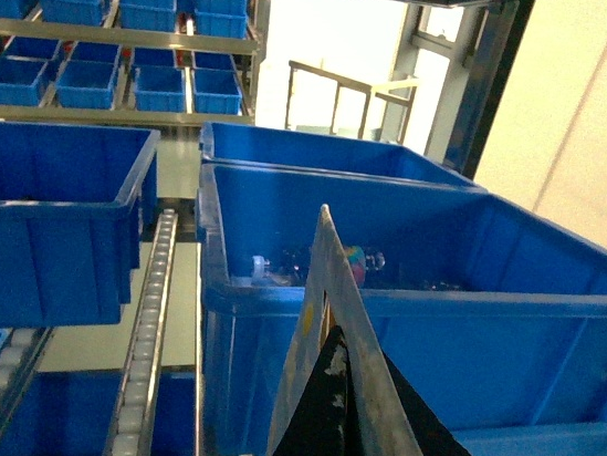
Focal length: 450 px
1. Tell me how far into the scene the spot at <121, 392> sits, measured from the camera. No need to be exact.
About 48cm
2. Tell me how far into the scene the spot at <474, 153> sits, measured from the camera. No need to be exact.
About 84cm
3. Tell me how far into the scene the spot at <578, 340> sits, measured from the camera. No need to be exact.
About 40cm
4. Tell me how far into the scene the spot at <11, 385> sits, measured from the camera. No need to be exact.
About 48cm
